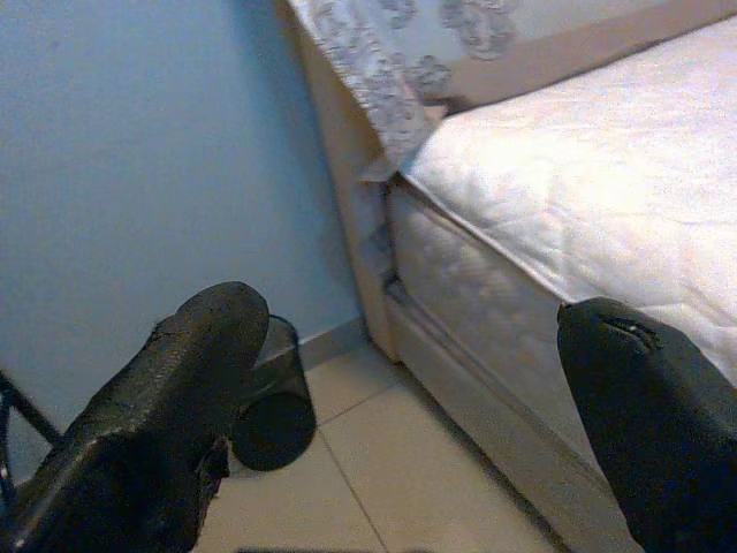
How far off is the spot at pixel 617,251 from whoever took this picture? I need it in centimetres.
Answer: 50.3 centimetres from the camera.
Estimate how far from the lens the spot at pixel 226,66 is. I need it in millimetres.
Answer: Looks like 845 millimetres.
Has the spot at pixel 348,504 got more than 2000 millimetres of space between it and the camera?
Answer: no
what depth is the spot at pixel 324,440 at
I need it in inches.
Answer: I'd estimate 40.7 inches.
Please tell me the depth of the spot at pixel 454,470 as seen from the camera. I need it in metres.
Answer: 0.909 metres from the camera.
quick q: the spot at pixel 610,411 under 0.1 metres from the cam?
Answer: yes
